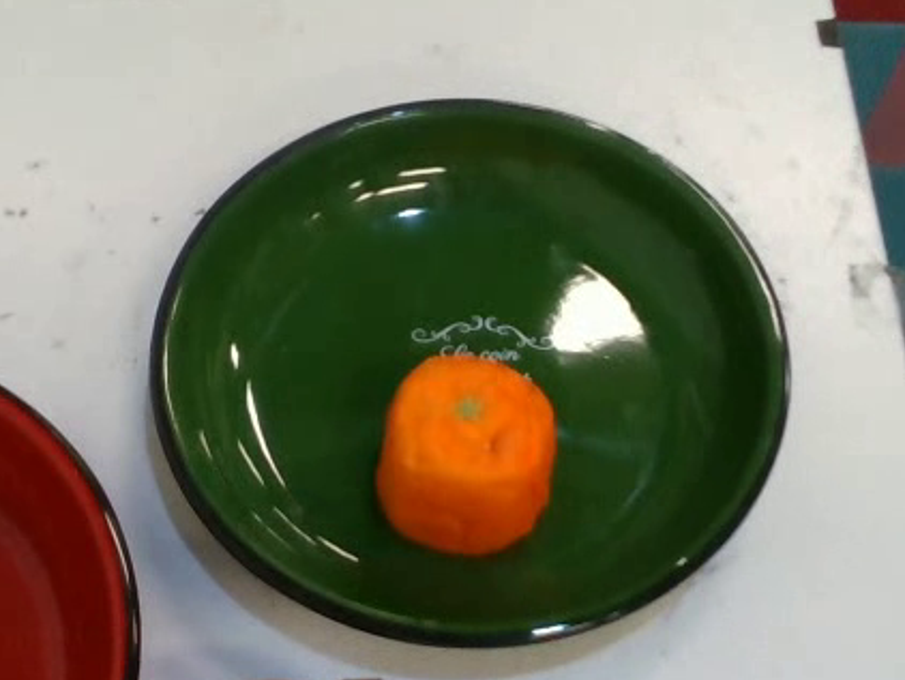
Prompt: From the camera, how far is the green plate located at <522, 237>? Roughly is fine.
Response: about 51 centimeters

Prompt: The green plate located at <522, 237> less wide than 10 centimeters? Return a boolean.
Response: false

